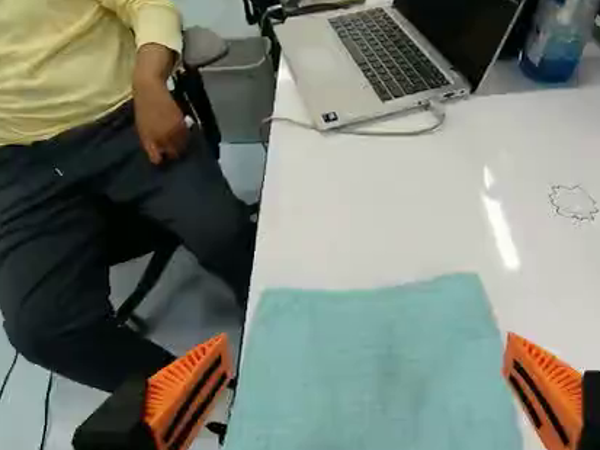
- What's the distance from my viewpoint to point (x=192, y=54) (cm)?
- Approx. 81.9 cm
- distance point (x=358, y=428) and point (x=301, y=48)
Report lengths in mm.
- Approx. 570 mm
